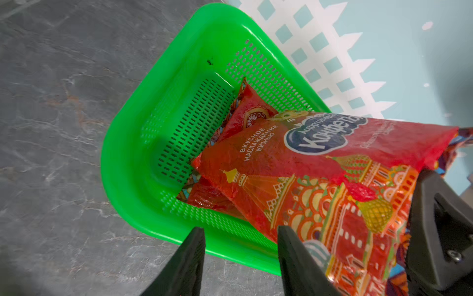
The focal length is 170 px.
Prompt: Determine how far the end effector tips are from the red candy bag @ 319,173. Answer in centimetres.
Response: 8.7 cm.

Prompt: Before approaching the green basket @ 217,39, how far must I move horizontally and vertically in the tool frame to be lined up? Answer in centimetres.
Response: Left 3.0 cm / up 10.6 cm.

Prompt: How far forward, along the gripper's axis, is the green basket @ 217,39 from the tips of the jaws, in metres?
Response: 0.215 m.

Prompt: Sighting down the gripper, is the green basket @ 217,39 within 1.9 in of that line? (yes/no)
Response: No.

